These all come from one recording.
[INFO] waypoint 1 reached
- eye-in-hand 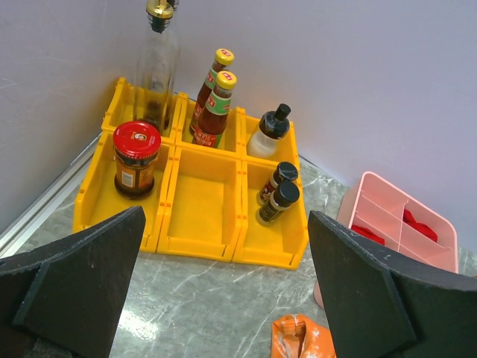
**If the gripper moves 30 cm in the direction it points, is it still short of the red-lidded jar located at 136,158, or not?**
No.

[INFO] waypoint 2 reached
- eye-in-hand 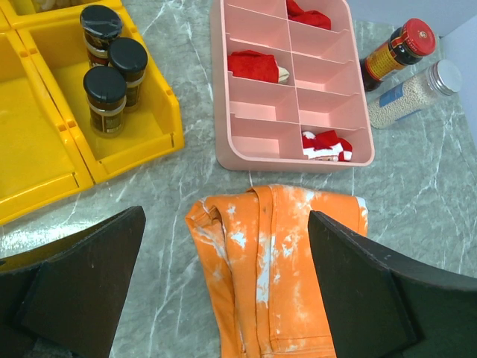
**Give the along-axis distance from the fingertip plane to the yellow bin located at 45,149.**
17 cm.

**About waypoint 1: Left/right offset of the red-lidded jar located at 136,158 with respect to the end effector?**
14 cm left.

